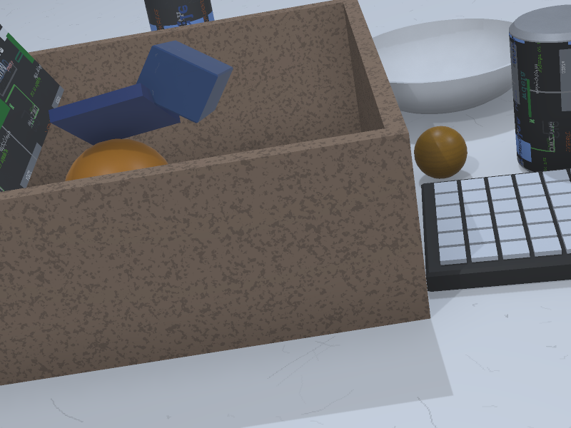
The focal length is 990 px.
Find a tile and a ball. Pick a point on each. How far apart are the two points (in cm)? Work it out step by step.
Tile: at (113, 115), depth: about 66.7 cm
Ball: at (440, 152), depth: about 72.6 cm
Offset in the image plane: about 23.1 cm
Depth offset = 72.6 - 66.7 = 5.9 cm
Total distance = sqrt(offset in the image plane^2 + depth offset^2) = sqrt(23.1^2 + 5.9^2) = 23.8 cm
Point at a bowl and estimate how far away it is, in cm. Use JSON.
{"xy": [445, 60], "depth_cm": 94.6}
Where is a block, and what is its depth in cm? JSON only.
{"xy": [184, 80], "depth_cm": 65.4}
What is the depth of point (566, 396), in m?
0.50
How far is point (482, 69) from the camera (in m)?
0.92
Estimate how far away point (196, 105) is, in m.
0.66
